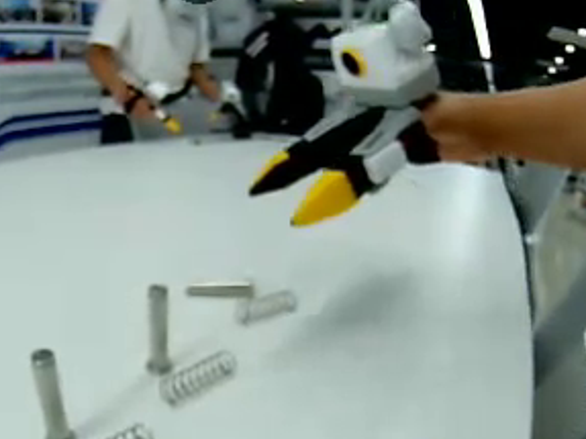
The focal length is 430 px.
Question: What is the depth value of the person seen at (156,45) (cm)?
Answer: 132.1 centimetres.

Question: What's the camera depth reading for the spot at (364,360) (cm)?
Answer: 29.7 centimetres.

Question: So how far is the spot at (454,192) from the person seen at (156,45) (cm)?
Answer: 102.8 centimetres.

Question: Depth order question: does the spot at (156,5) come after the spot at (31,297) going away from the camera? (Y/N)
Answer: Y.

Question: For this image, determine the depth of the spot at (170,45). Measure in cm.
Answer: 136.1 centimetres.

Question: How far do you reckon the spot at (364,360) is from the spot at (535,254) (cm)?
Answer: 78.2 centimetres.

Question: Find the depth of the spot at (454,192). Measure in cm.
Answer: 96.1 centimetres.

